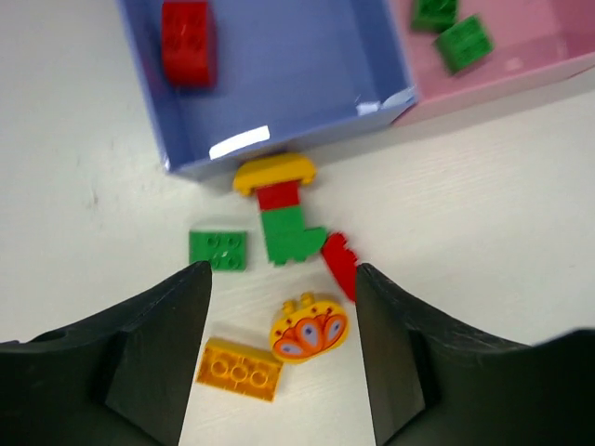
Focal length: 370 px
[request] If you push the green brick at x=463, y=44 sideways from its right side, as seen from the camera, does it move toward the gripper or away from the gripper?
[reply] toward the gripper
[request] Which image half, left or right, should the arm drop a lid in so it shares a side with the green brick at x=463, y=44?
[reply] right
